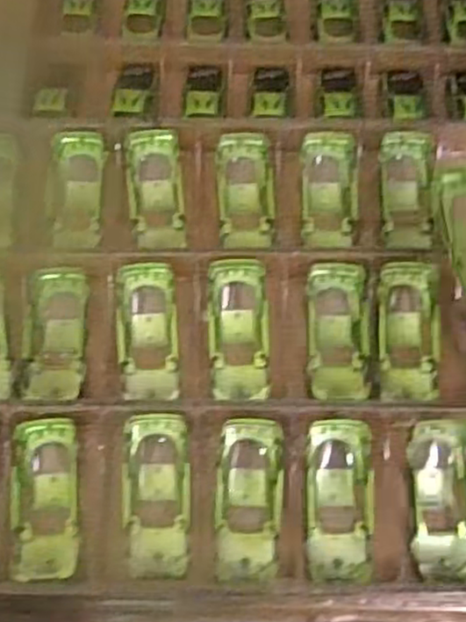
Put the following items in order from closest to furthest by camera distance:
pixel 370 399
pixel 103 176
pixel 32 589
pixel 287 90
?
pixel 32 589 → pixel 370 399 → pixel 103 176 → pixel 287 90

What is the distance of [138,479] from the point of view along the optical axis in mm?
588

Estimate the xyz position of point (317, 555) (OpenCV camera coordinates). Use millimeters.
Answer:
(70, 204, 572)

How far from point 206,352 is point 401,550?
23.7 centimetres

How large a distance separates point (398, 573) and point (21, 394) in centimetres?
35.0

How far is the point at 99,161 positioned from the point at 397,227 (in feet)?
0.989

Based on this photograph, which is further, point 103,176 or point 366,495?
point 103,176

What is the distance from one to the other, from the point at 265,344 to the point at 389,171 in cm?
22.4

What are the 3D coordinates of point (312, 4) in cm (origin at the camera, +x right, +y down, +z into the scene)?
(9.8, -37.6, 89.9)

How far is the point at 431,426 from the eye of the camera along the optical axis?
595 millimetres

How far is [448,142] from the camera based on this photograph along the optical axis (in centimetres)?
72.5

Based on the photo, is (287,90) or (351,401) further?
(287,90)

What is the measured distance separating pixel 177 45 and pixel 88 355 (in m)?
0.428

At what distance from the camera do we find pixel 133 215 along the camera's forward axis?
2.282 ft

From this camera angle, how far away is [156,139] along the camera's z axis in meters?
0.711

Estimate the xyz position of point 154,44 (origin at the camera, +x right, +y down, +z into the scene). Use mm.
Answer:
(-94, -316, 858)

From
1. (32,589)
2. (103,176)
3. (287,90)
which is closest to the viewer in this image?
(32,589)

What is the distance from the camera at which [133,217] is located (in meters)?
0.695

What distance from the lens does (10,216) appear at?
69.3 cm

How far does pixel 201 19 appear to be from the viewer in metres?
0.883

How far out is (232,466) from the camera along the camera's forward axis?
58.2 cm

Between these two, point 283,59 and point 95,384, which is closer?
point 95,384

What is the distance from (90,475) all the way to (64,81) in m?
0.489
